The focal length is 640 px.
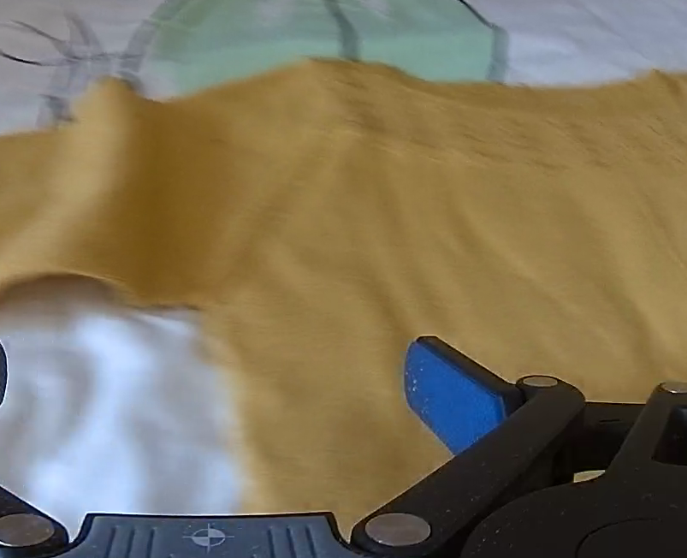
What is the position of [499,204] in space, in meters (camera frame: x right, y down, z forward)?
(0.066, -0.030, 0.261)

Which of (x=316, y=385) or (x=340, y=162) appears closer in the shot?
(x=316, y=385)

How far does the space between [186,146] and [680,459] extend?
0.239 meters

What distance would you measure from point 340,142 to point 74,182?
4.68 inches

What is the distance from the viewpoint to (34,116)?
0.920 ft

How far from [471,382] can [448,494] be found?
3.9 centimetres

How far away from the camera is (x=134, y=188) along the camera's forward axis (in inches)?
9.22

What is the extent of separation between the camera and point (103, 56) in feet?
1.090

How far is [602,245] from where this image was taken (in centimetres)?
25.0

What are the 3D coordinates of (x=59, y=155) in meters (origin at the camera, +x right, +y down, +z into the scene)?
(-0.121, -0.052, 0.249)

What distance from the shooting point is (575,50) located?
371mm

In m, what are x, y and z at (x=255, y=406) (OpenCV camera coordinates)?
(-0.025, 0.038, 0.187)

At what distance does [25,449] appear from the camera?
0.166m

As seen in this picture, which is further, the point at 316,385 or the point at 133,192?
the point at 133,192

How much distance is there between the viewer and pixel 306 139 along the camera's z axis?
0.282 m

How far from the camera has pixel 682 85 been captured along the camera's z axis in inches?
13.90

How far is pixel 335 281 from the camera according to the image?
0.226 metres

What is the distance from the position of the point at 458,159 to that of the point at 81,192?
6.36 inches

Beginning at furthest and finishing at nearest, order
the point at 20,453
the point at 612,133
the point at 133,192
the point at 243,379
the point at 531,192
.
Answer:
1. the point at 612,133
2. the point at 531,192
3. the point at 133,192
4. the point at 243,379
5. the point at 20,453

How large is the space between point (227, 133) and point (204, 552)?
0.810 feet

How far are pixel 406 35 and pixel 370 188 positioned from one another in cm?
15.9

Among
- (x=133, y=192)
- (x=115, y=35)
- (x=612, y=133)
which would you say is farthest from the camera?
(x=115, y=35)

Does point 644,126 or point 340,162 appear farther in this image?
point 644,126
